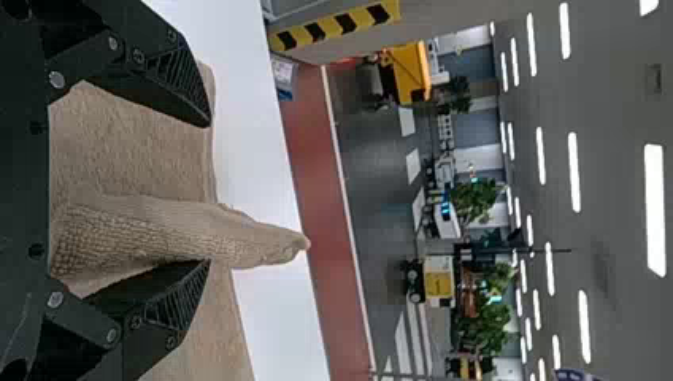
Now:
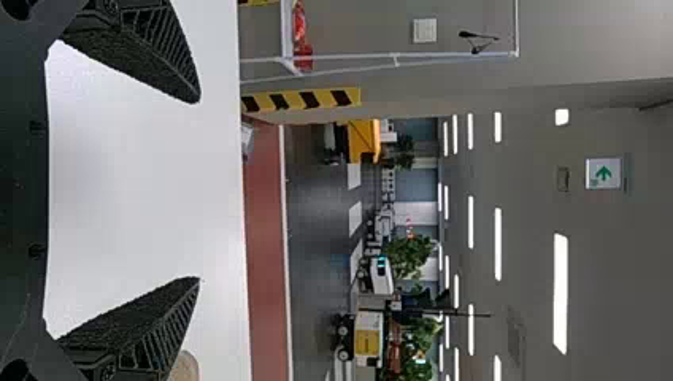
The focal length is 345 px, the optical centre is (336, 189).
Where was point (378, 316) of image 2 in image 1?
[447, 259]
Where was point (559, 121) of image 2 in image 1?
[645, 9]
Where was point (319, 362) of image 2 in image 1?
[392, 305]
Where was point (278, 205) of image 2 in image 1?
[331, 149]
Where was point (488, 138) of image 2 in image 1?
[555, 56]
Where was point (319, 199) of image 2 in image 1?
[373, 145]
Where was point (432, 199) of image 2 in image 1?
[495, 141]
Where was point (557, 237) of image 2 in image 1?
[649, 148]
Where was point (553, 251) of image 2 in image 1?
[643, 164]
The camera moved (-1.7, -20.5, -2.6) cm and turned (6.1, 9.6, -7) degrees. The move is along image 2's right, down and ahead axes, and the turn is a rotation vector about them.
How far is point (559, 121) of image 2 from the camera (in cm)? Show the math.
Same point in image 1: (645, 9)
Lens distortion: small
Corrected for the turn = (645, 9) rotated by (-6.1, -9.6, 7) degrees = (558, 101)
Disparity in y = 101 - 121 = -20 px
Pixels from centre = 101 - 189 = -88 px
Depth = (focal length * move down - pixels from centre * move ahead) / disparity = (345 * (-20.5) - (-88) * (-2.6)) / (-20) = (-7072.5 - 228.8) / (-20) = -7301.3 / (-20) = 365.1 cm
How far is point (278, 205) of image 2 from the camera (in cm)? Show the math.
Same point in image 1: (331, 149)
Lens distortion: small
Corrected for the turn = (331, 149) rotated by (-6.1, -9.6, 7) degrees = (276, 182)
Disparity in y = 182 - 205 = -23 px
Pixels from centre = 182 - 189 = -7 px
Depth = (focal length * move down - pixels from centre * move ahead) / disparity = (345 * (-20.5) - (-7) * (-2.6)) / (-23) = (-7072.5 - 18.2) / (-23) = -7090.7 / (-23) = 308.3 cm
